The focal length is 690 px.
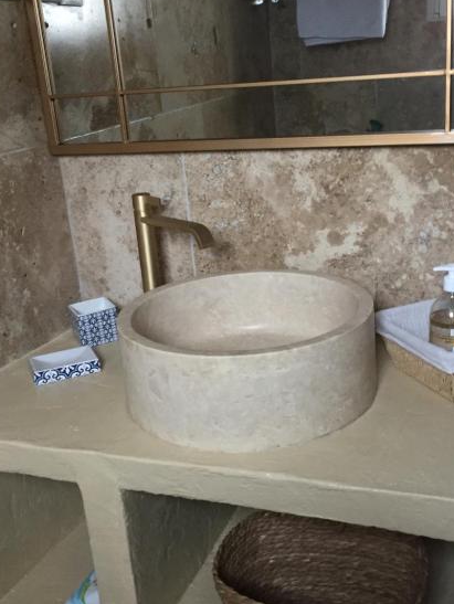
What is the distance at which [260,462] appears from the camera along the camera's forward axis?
93 cm

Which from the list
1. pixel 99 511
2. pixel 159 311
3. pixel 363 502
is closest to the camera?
pixel 363 502

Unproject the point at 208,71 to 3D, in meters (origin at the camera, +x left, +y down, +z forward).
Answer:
(0.03, -0.43, 1.28)

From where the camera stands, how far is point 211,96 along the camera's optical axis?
1.28 metres

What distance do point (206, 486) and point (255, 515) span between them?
369 millimetres

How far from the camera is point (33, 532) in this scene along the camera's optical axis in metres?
1.32

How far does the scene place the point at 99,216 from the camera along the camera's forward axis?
1.43 metres

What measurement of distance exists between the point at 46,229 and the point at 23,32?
373 mm

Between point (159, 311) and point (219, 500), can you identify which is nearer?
point (219, 500)

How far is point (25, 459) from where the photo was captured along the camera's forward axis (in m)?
1.05

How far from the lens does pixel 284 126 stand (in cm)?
122

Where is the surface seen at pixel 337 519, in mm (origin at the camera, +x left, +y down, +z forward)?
(-138, 272, 869)

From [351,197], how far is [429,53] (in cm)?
27

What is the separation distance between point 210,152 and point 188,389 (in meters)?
0.53

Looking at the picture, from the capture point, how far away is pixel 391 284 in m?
1.24

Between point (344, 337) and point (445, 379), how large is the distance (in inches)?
7.5

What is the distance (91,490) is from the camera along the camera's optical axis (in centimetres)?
101

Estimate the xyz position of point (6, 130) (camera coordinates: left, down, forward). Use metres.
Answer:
(0.41, -0.32, 1.29)

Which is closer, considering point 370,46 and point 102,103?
point 370,46

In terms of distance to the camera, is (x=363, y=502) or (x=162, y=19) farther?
(x=162, y=19)

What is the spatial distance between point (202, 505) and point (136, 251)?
52 cm

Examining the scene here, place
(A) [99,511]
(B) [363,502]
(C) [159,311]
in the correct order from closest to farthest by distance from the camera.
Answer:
(B) [363,502]
(A) [99,511]
(C) [159,311]

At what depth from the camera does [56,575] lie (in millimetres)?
1277
